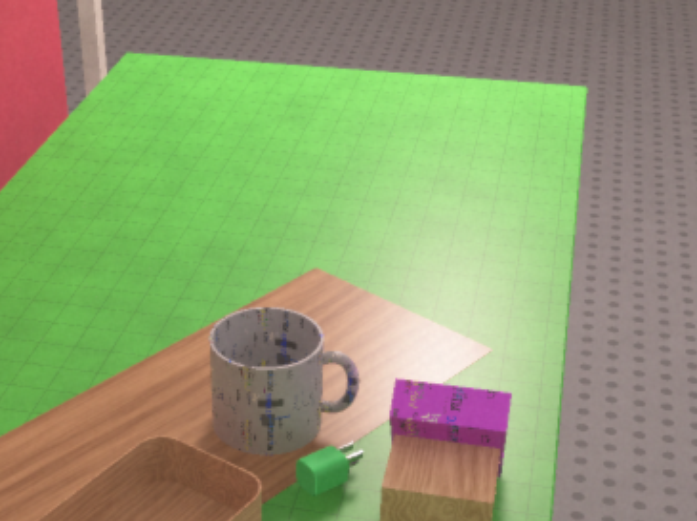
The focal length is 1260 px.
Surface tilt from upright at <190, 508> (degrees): 90
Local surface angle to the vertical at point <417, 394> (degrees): 58
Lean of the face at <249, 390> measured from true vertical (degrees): 0
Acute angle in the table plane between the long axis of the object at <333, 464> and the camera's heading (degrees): 51
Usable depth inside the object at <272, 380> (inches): 3.1
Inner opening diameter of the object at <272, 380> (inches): 3.4
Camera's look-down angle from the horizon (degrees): 29
